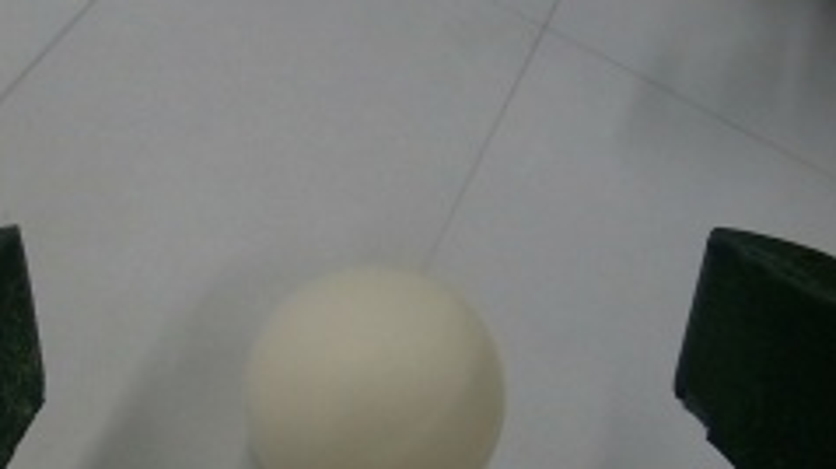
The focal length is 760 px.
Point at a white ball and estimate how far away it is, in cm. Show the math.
Position in the image: (376, 400)
Edges: (250, 399), (501, 399)
Size in the image = 501 - 250 = 251 px
True size ≈ 3.7 cm
Distance = focal length · true size / size in the image = 760 · 3.7 / 251 = 11.2 cm
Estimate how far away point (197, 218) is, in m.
0.15
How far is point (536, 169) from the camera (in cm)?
17.2
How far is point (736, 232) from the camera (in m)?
0.09
